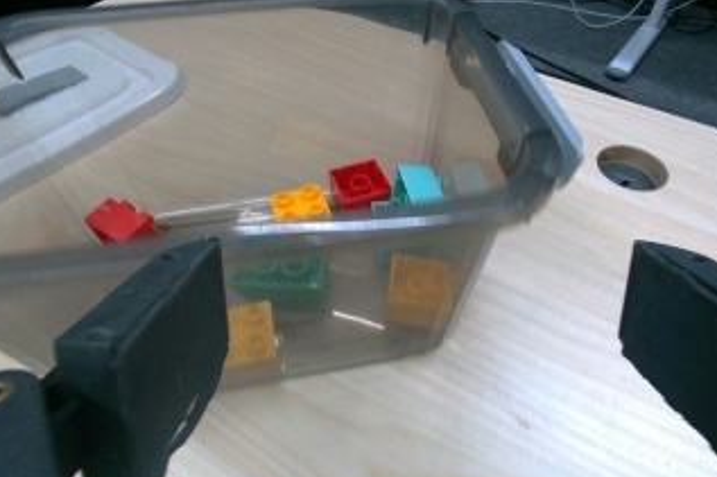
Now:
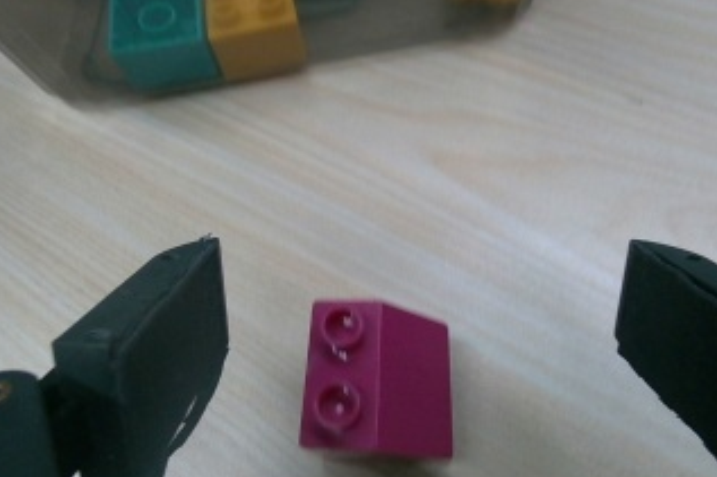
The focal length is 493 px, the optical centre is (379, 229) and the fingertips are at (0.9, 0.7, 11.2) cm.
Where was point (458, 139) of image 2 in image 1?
[390, 454]
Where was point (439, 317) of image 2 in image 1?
out of view
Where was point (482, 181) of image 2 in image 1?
out of view
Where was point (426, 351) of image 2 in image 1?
out of view
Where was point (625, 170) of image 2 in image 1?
out of view
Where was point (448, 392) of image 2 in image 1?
out of view
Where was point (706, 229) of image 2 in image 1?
out of view
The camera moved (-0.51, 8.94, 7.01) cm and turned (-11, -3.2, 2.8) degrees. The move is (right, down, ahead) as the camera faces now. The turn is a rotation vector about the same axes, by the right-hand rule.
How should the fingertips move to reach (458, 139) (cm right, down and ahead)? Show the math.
Same point in image 1: (390, 454)
Lens distortion: small
Without the rotation = (390, 454) rotated by (11, 3.2, -2.8) degrees = (424, 347)
Shift in y = 347 - 139 = 208 px
Pixels from centre = 347 - 229 = 118 px
Depth = (focal length * move down - pixels from centre * move ahead) / shift = (493 * 8.94 - 118 * 7.01) / 208 = (4407.42 - 827.18) / 208 = 3580.24 / 208 = 17.2 cm
Right of the camera = (x - centre x) * depth / focal length = (458 - 379) * 17.2 / 493 = 2.8 cm
Down from the camera = (y - centre y) * depth / focal length = (139 - 229) * 17.2 / 493 = -3.1 cm
From the fingertips = (right, down, depth) - fingertips = (2.8, -3.1, 17.2) - (0.9, 0.7, 11.2) = (1.9, -3.8, 6.0) cm
Between the fingers? no
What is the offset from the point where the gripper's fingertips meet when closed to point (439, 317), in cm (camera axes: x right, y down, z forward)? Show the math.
Same point in image 1: out of view, so can't triangulate
Estimated depth: about 13.9 cm
Right of the camera = (x - centre x) * depth / focal length = (439 - 379) * 13.9 / 493 = 1.7 cm
Down from the camera = (y - centre y) * depth / focal length = (317 - 229) * 13.9 / 493 = 2.5 cm
From the fingertips = (right, down, depth) - fingertips = (1.7, 2.5, 13.9) - (0.9, 0.7, 11.2) = (0.8, 1.8, 2.7) cm
Between the fingers? no
